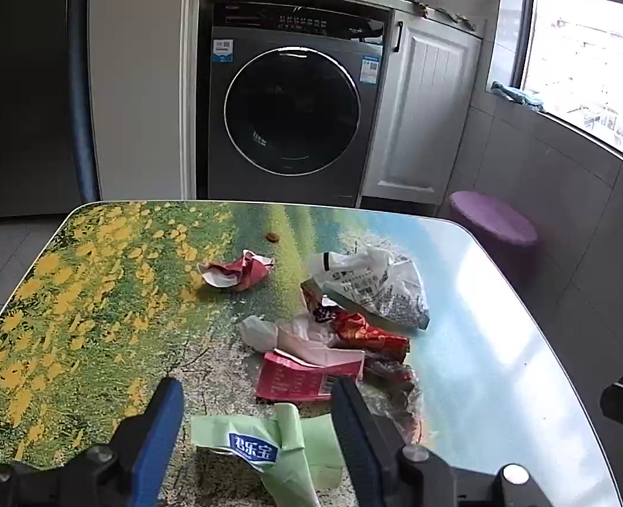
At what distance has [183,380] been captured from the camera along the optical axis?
0.779 ft

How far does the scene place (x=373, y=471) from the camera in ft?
0.230

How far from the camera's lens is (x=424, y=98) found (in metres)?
1.282

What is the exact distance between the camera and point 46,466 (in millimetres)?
151

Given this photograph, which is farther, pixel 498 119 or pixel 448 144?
pixel 448 144

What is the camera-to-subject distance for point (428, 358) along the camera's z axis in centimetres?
29.6

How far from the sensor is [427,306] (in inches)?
12.76

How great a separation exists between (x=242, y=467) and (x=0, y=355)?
231mm

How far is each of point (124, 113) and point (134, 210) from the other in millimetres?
812

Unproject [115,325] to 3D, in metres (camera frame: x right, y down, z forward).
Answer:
(-0.167, 0.059, 0.268)

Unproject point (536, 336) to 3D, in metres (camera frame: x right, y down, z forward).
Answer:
(0.266, 0.086, 0.347)

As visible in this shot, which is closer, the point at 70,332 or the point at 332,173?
the point at 70,332

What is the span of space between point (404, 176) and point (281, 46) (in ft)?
2.423

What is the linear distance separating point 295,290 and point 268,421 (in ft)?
0.546

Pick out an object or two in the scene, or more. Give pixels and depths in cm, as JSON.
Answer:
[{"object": "crumpled red-and-white wrapper", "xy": [240, 272], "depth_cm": 31.4}, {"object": "table", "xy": [77, 319], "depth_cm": 26.4}, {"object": "white printed plastic bag", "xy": [379, 284], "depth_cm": 30.9}, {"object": "pink carton", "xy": [303, 374], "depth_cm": 23.3}, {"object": "red foil wrapper", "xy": [370, 336], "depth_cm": 26.9}, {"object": "crumpled green wrapper", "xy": [274, 452], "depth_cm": 17.3}]

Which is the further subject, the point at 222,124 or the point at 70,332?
the point at 222,124

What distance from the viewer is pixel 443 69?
1218 millimetres

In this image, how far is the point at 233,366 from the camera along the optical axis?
258 millimetres
